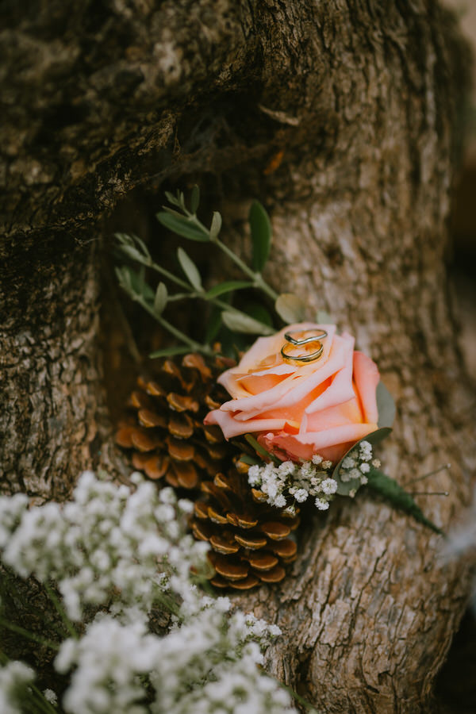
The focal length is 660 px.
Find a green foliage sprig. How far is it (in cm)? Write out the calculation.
Pixel: (193, 276)
Opposite edges: (119, 247), (303, 306)
Span in pixels = sqrt((303 - 119)^2 + (306 - 247)^2) = 193 px
Physical span: about 9.2 cm
Distance = focal length * physical span / span in pixels = 660 * 9.2 / 193 = 31.5 cm
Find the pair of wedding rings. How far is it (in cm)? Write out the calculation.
Pixel: (302, 343)
Opposite edges: (281, 355), (327, 335)
Span in pixels = sqrt((327 - 281)^2 + (355 - 335)^2) = 50 px
Physical span: about 2.1 cm
Distance = focal length * physical span / span in pixels = 660 * 2.1 / 50 = 27.7 cm
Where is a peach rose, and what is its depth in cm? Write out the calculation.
Pixel: (301, 397)
Opposite edges: (208, 414), (374, 392)
Span in pixels = sqrt((374 - 208)^2 + (414 - 392)^2) = 167 px
Physical span: about 6.6 cm
Distance = focal length * physical span / span in pixels = 660 * 6.6 / 167 = 26.1 cm
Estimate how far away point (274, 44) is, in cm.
27.9
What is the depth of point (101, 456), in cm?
30.3
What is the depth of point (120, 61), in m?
0.23
